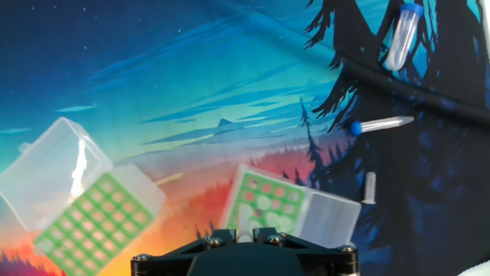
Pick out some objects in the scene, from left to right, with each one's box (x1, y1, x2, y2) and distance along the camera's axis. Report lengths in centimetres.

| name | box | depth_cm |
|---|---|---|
| green tube rack box | [34, 166, 165, 276] | 43.0 |
| small clear microtube | [351, 117, 414, 136] | 57.2 |
| small clear microtube | [362, 172, 376, 205] | 59.1 |
| blue-capped centrifuge tube | [385, 4, 423, 71] | 56.7 |

